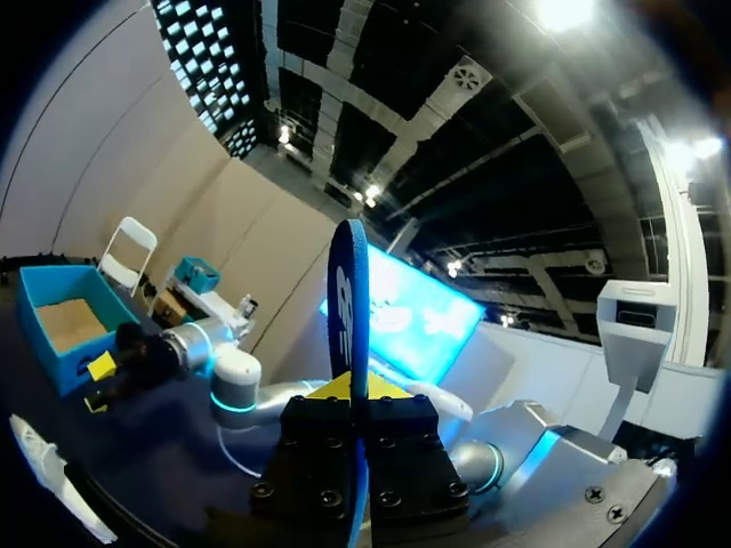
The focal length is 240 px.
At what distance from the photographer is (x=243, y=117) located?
5.863m

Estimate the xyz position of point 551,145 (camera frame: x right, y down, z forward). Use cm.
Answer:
(354.2, -253.7, 298.0)

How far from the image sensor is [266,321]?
2.000 m

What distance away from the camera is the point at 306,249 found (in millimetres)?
2133

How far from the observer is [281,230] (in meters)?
2.128

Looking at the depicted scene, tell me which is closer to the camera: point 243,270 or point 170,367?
point 170,367

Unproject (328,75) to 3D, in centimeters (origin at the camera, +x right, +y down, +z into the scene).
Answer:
(-82.5, -480.6, 413.8)

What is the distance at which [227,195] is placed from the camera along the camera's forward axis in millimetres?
2109

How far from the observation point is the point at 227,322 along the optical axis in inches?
60.05

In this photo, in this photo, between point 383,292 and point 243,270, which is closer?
point 383,292

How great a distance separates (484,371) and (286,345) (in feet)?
6.624

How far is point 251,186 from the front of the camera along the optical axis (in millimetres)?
2153

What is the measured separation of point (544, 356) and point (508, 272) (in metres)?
5.650

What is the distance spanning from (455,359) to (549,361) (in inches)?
56.48

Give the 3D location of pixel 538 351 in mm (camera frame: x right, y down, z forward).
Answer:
(1892, 770, 2029)

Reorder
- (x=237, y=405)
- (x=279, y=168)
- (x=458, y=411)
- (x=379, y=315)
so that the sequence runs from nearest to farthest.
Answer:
(x=458, y=411), (x=237, y=405), (x=379, y=315), (x=279, y=168)

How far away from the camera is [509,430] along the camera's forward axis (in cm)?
37.2

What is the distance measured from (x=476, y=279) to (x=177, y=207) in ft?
28.040

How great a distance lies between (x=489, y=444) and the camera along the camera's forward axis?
37.0cm

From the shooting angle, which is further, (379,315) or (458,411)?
(379,315)

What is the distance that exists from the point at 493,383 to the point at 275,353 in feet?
7.423

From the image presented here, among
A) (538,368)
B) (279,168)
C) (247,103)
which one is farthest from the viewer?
(279,168)

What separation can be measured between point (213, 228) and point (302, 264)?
3.369 ft
